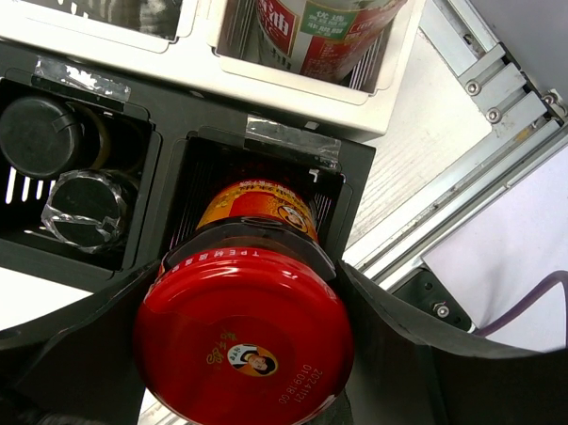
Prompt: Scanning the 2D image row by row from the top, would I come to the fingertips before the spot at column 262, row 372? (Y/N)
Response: Y

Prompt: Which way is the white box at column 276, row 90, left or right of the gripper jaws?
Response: right

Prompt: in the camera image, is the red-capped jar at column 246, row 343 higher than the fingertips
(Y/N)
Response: N

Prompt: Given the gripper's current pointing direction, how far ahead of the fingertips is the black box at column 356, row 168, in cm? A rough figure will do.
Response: 5

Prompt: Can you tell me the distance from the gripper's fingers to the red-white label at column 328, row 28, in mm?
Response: 96

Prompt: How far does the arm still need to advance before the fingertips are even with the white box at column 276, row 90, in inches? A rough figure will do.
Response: 3

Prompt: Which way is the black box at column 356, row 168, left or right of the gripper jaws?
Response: right

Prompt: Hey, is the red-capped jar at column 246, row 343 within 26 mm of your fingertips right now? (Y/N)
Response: N

